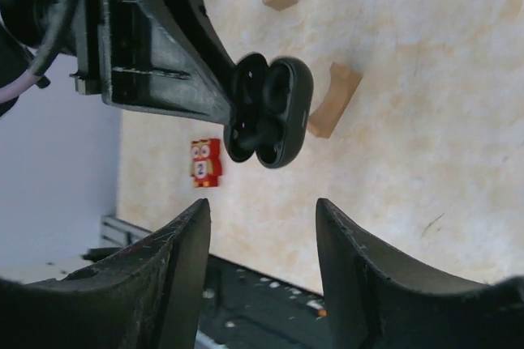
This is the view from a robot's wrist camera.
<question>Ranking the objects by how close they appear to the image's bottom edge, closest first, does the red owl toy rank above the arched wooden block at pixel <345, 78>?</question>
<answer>Yes.</answer>
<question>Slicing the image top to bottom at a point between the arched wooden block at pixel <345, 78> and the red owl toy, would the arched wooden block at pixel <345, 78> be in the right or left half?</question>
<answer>Right.</answer>
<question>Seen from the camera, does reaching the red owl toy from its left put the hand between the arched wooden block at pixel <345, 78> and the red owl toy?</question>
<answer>No.</answer>
